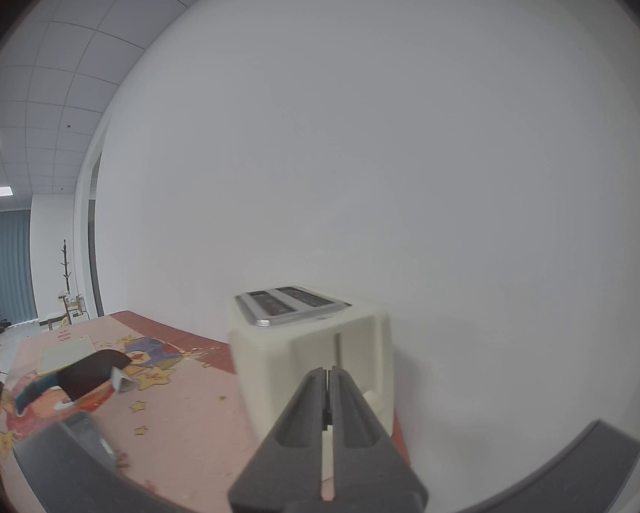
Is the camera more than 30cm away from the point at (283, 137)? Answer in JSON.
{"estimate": true}
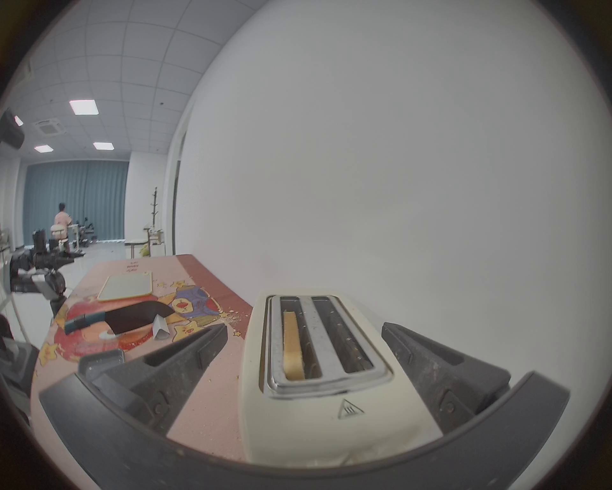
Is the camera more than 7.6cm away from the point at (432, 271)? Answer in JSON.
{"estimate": true}
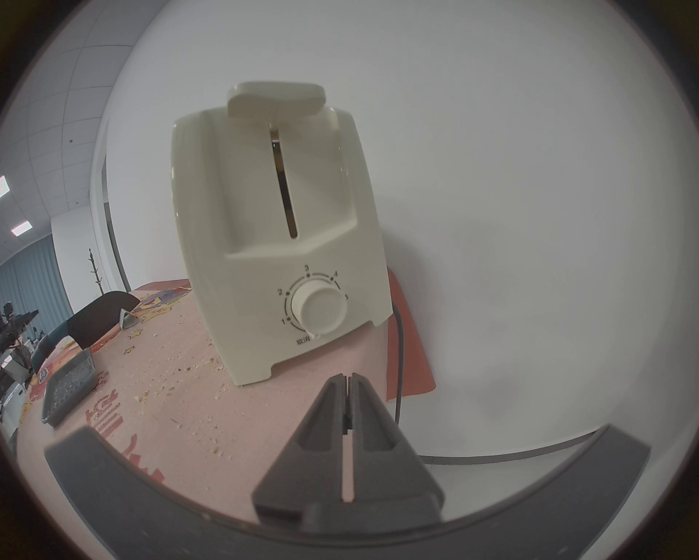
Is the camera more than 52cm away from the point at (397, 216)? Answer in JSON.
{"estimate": false}
